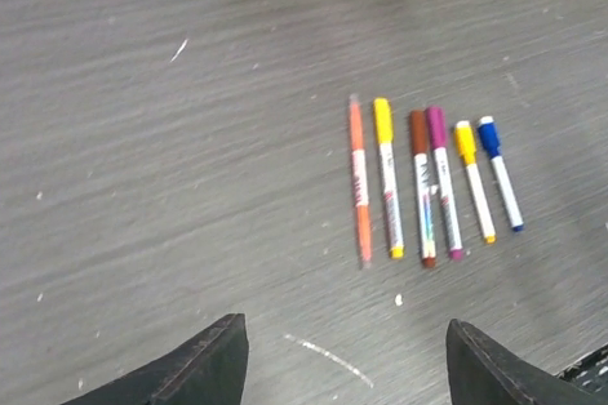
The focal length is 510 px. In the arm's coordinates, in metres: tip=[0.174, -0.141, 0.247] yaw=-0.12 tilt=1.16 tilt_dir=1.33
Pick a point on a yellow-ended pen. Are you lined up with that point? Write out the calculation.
Yellow-ended pen: at (465, 141)
Going straight down, the gripper lands at: (259, 372)
Error right in the picture ≈ 0.170 m
Error up in the picture ≈ 0.206 m
Picture right, in the arm's axes = (cos(yaw), sin(yaw)) = (cos(-0.12), sin(-0.12)) = (0.993, -0.120)
Picture up, in the arm's axes = (-sin(yaw), cos(yaw)) = (0.120, 0.993)
Move = error right * picture right + error up * picture up = 0.170 * (0.993, -0.120) + 0.206 * (0.120, 0.993) = (0.194, 0.184) m
Target = tip + move = (0.174, -0.141) + (0.194, 0.184) = (0.368, 0.043) m
Distance to move = sqrt(0.194^2 + 0.184^2) = 0.267 m
Lined up (within 0.02 m)? 0.267 >= 0.02, so no
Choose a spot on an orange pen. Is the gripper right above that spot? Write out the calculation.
Orange pen: at (356, 128)
Going straight down, the gripper lands at: (259, 372)
Error right in the picture ≈ 0.071 m
Error up in the picture ≈ 0.207 m
Picture right, in the arm's axes = (cos(yaw), sin(yaw)) = (cos(-0.12), sin(-0.12)) = (0.993, -0.120)
Picture up, in the arm's axes = (-sin(yaw), cos(yaw)) = (0.120, 0.993)
Move = error right * picture right + error up * picture up = 0.071 * (0.993, -0.120) + 0.207 * (0.120, 0.993) = (0.095, 0.197) m
Target = tip + move = (0.174, -0.141) + (0.095, 0.197) = (0.269, 0.056) m
Distance to move = sqrt(0.095^2 + 0.197^2) = 0.219 m
Lined up (within 0.02 m)? 0.219 >= 0.02, so no
